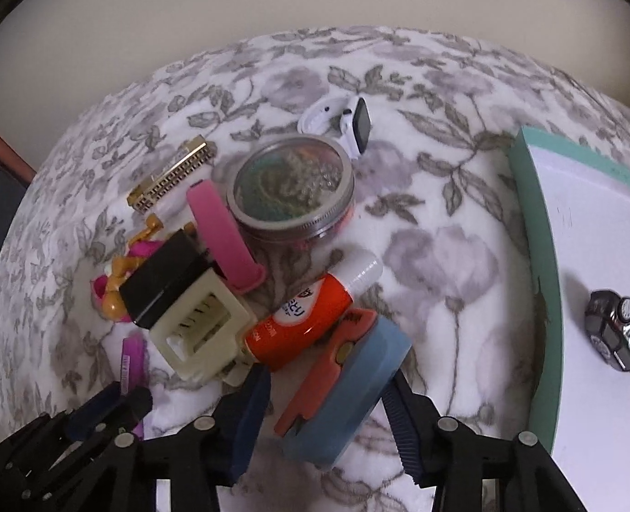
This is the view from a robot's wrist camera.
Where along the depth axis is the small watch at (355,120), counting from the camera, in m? 0.159
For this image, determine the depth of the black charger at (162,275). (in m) 0.128
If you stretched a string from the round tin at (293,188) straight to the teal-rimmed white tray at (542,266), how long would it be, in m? 0.140
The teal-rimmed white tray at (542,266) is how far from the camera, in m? 0.112
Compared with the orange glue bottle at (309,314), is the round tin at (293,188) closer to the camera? No.
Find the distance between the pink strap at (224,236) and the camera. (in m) 0.124
